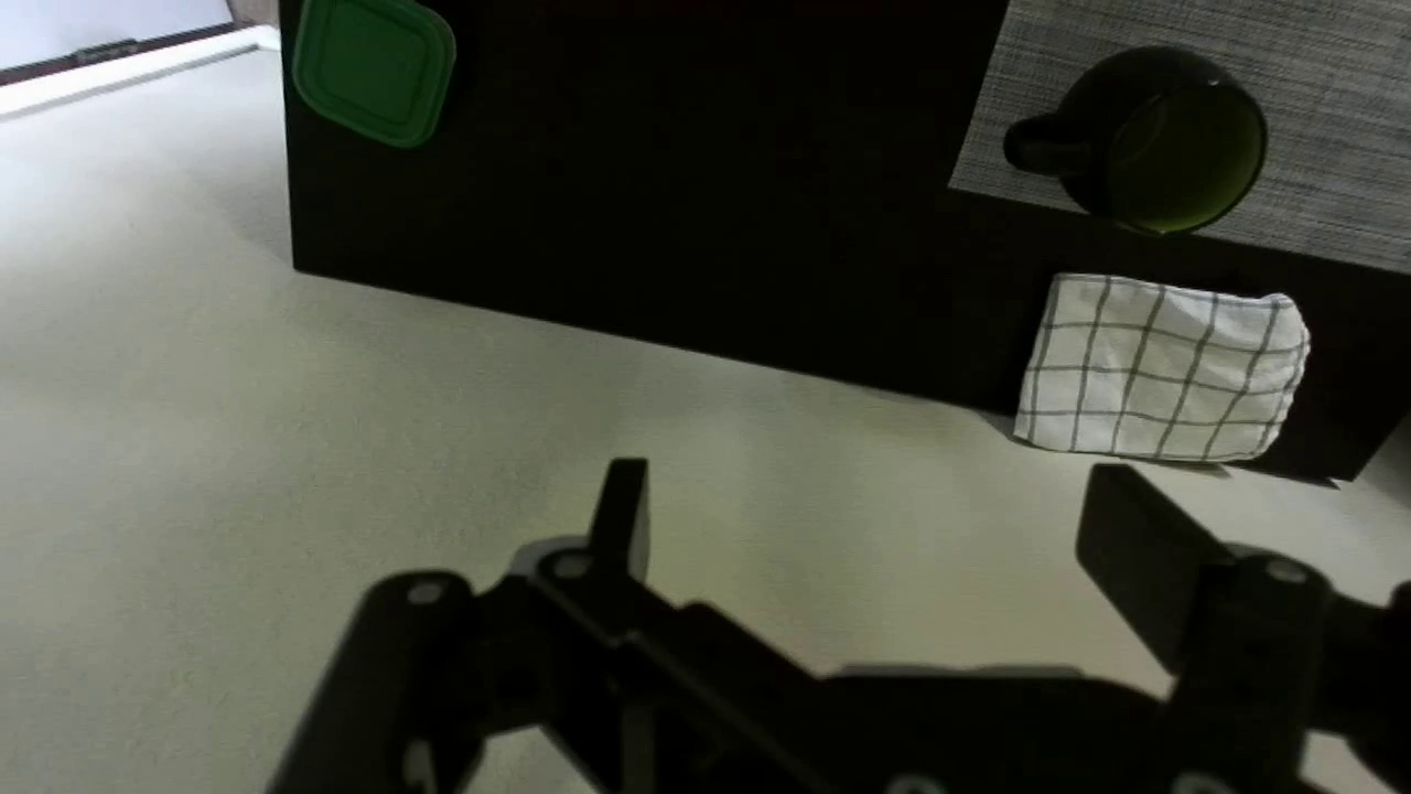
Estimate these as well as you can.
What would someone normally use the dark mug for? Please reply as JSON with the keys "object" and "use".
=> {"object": "mug", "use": "drinking hot drinks such as tea or coffee"}
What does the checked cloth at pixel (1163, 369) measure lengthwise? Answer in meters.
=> Approximately 0.204m
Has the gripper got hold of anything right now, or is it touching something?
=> The gripper isn't holding anything, as its jaws are open and empty.
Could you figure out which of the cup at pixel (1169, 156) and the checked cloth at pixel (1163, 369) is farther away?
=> The checked cloth
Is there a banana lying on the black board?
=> No, there isn't.
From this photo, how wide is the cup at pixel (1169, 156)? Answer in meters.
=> Approximately 0.125m
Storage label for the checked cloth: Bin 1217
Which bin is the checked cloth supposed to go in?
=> Bin 1217
